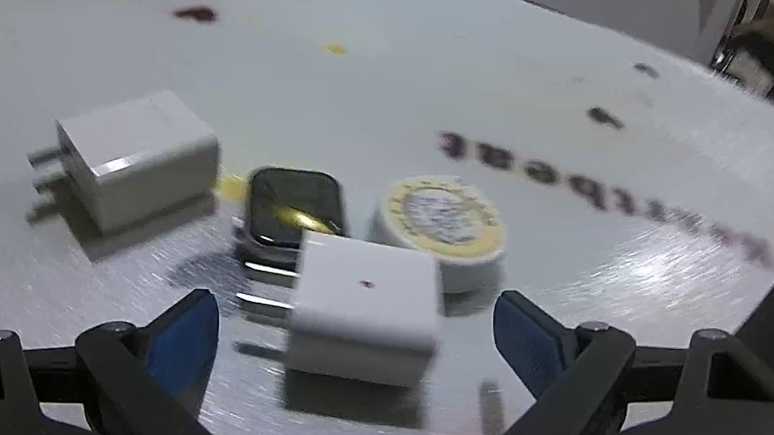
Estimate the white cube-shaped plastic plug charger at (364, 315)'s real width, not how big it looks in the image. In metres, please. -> That'd be about 0.041 m.
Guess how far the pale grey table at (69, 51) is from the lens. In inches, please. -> Somewhere near 10.8 in.
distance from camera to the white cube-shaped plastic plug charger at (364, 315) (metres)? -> I'd estimate 0.141 m.
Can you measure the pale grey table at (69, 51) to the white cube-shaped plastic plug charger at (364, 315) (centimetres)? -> They're about 24.0 cm apart.
